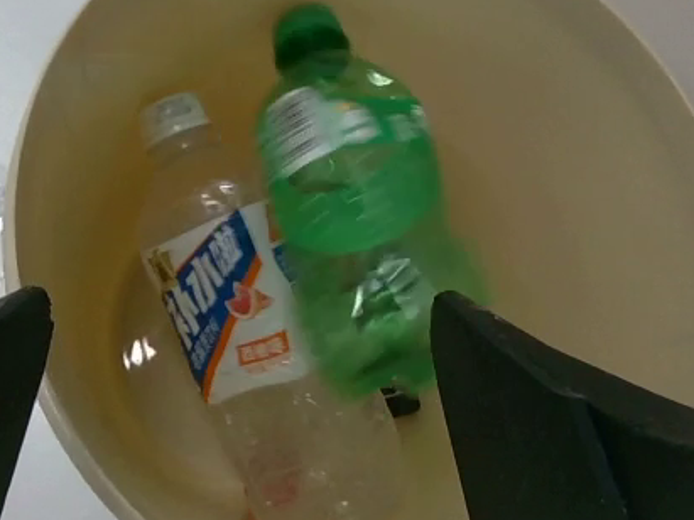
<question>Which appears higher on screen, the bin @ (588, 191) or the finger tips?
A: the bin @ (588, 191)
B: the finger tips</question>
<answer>A</answer>
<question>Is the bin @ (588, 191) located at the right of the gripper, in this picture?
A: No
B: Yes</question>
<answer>B</answer>
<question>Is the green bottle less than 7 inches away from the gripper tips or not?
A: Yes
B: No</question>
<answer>A</answer>
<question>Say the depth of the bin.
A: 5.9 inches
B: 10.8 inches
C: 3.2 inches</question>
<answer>B</answer>
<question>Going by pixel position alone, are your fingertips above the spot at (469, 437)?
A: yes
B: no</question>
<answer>A</answer>
